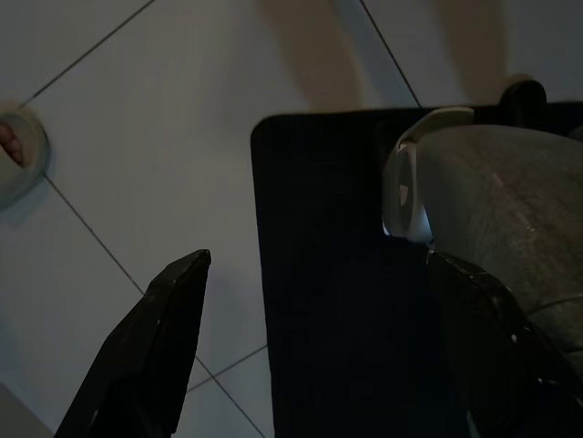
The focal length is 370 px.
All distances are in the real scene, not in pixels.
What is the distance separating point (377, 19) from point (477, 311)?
577 millimetres

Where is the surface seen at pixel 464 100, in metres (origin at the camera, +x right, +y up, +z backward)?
(0.271, 0.188, -0.577)

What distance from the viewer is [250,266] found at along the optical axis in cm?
63.3

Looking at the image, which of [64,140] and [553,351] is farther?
[64,140]

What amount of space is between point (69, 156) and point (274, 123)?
0.329m

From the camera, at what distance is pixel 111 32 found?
55.1 cm

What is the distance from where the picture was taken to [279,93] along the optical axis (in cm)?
57.2

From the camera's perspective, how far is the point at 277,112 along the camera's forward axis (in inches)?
22.70

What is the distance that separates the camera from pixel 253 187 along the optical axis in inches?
24.02

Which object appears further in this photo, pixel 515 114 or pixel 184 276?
pixel 515 114

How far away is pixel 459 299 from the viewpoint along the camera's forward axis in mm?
90

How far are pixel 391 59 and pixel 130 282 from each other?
562mm

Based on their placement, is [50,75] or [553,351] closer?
[553,351]

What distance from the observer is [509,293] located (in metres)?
0.079

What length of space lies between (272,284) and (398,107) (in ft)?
1.177

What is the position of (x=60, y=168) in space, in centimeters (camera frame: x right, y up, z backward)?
(-36.8, 8.4, -59.1)

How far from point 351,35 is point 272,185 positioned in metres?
0.260

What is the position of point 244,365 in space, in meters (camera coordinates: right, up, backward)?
(-0.085, -0.265, -0.680)

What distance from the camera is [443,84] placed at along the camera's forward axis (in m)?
0.572

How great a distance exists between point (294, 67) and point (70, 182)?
0.400m

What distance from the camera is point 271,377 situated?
2.281 feet
